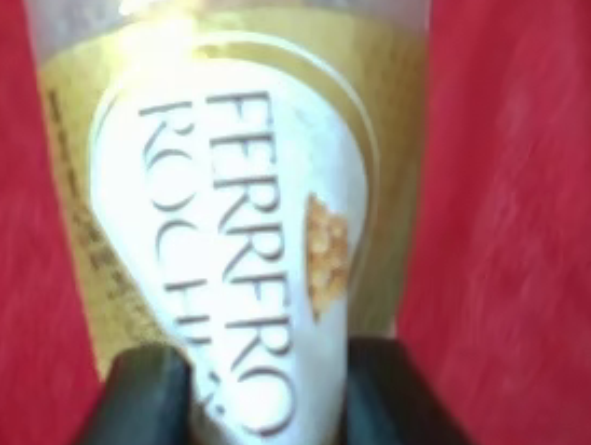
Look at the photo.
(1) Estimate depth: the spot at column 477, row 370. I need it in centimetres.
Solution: around 38.1 centimeters
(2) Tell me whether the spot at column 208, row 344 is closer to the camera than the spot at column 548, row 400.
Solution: yes
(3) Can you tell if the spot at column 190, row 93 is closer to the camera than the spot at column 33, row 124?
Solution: yes
